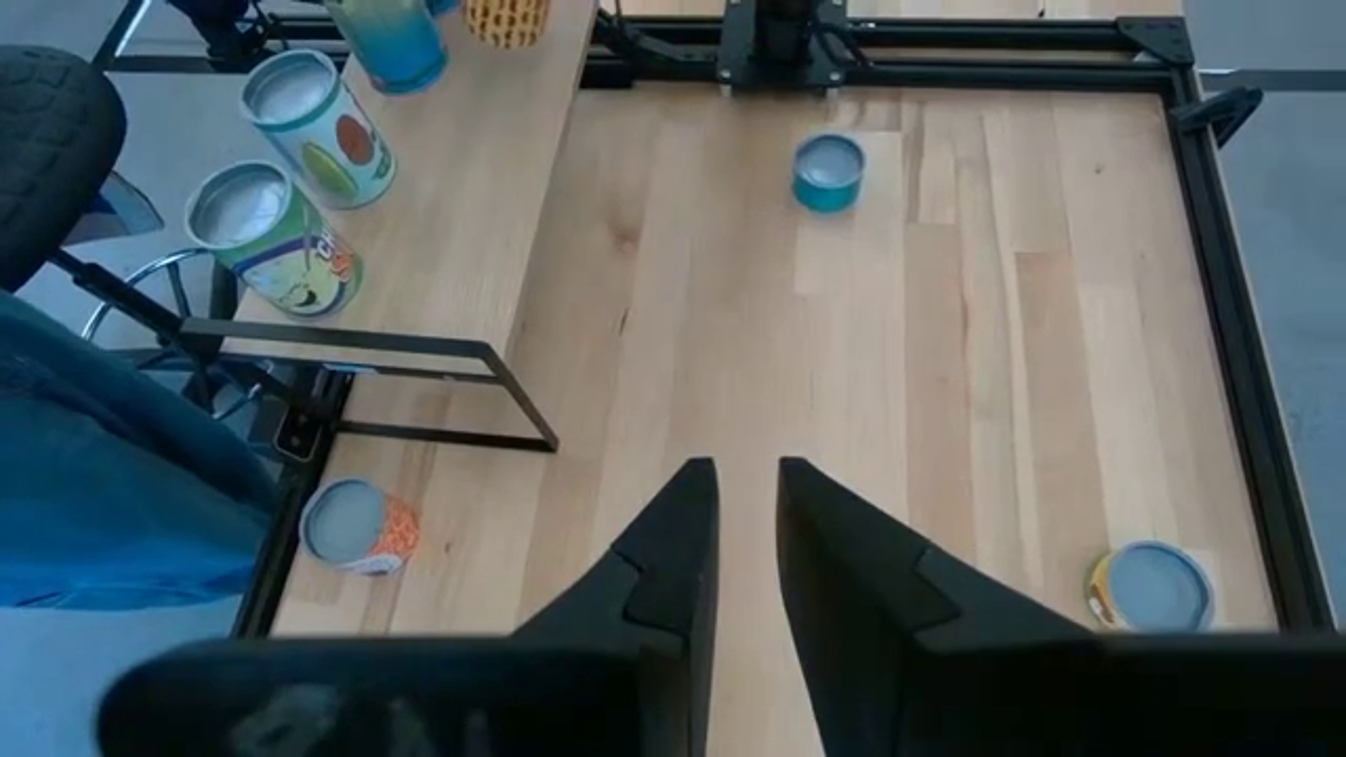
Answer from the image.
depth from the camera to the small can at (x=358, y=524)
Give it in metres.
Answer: ~0.489 metres
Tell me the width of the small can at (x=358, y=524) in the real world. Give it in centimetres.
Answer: ~8.4 centimetres
